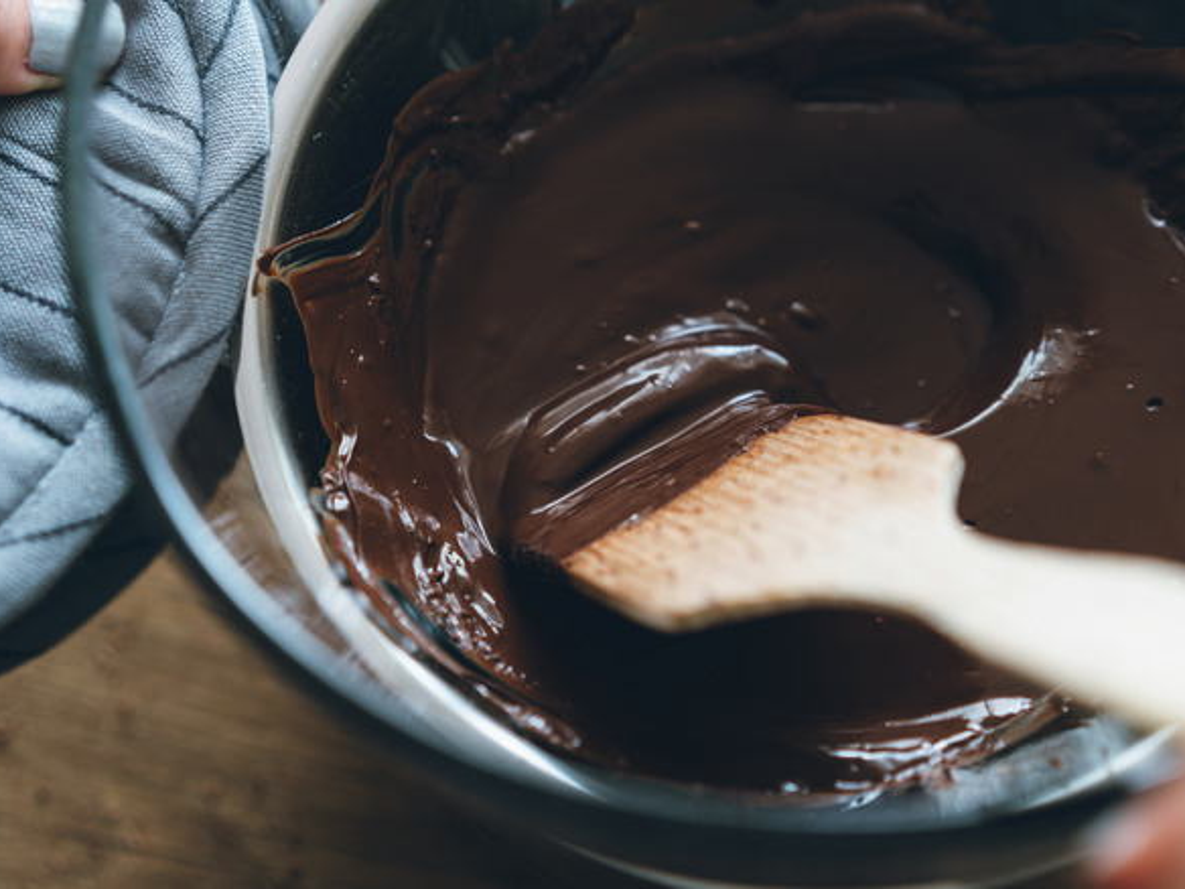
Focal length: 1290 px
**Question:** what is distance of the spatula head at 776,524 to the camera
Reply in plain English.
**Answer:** Looking through the camera, the spatula head at 776,524 is about 0.214 m away.

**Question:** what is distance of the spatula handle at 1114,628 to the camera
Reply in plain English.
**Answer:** Looking through the camera, the spatula handle at 1114,628 is about 0.187 m away.

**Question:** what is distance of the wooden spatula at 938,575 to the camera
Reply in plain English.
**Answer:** Looking through the camera, the wooden spatula at 938,575 is about 0.204 m away.

